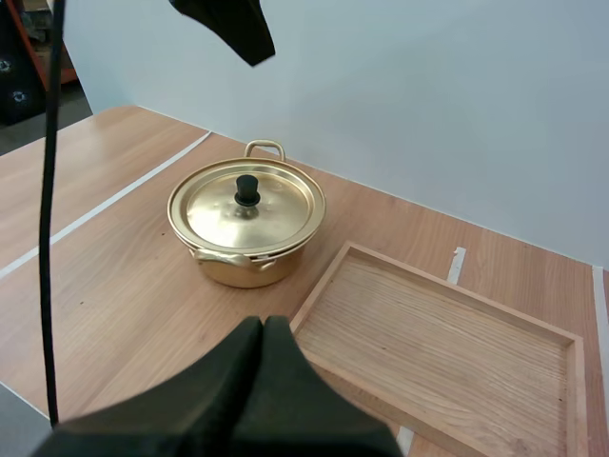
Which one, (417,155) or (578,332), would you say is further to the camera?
(417,155)

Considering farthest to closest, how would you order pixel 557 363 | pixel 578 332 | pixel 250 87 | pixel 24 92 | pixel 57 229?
1. pixel 24 92
2. pixel 250 87
3. pixel 57 229
4. pixel 578 332
5. pixel 557 363

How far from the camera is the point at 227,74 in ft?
1.845

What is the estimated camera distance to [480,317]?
15.47 inches

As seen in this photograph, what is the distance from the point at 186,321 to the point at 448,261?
31.9cm

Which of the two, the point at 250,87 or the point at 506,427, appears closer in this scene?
the point at 506,427

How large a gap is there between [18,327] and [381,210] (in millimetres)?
442

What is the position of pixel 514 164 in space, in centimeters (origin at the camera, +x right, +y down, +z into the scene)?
(25.1, -8.2, 44.3)

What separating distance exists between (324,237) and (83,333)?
0.287m

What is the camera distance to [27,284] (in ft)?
1.299

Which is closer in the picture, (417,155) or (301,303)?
(301,303)

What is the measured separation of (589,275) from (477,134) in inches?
9.05

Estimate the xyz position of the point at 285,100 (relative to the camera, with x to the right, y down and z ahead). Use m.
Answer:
(-0.031, -0.194, 0.543)

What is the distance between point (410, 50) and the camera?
41.9 centimetres

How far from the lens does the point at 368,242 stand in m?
0.479

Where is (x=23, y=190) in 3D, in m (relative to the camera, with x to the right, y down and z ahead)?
(-0.395, -0.057, 0.508)

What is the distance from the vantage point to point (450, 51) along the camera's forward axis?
1.315 ft

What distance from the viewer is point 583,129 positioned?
386 mm

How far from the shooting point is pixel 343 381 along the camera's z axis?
322mm

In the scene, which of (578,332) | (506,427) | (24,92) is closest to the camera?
(506,427)

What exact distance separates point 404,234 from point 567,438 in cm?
26.7

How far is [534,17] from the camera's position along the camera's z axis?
0.349 meters

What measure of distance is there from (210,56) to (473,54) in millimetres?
372
